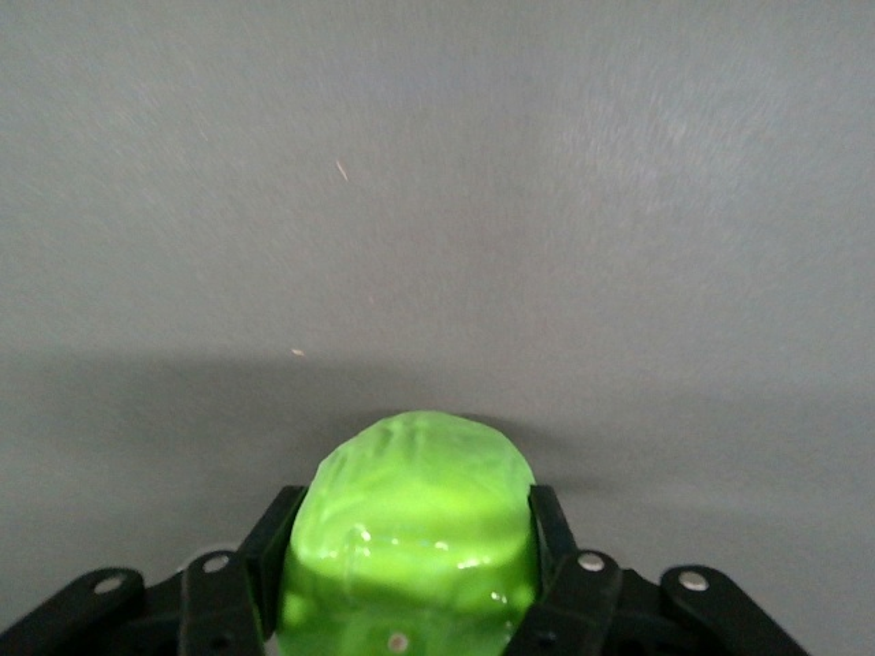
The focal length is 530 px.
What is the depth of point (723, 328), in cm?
18.1
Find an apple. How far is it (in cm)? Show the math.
Position in the image: (410, 518)
Opposite edges: (290, 533), (536, 533)
Span in the image = 536 − 290 = 246 px
Physical span ≈ 6.1 cm
Depth = focal length × physical span / span in the image = 530 × 6.1 / 246 = 13.1 cm
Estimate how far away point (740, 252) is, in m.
0.18
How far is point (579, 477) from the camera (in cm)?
18.7
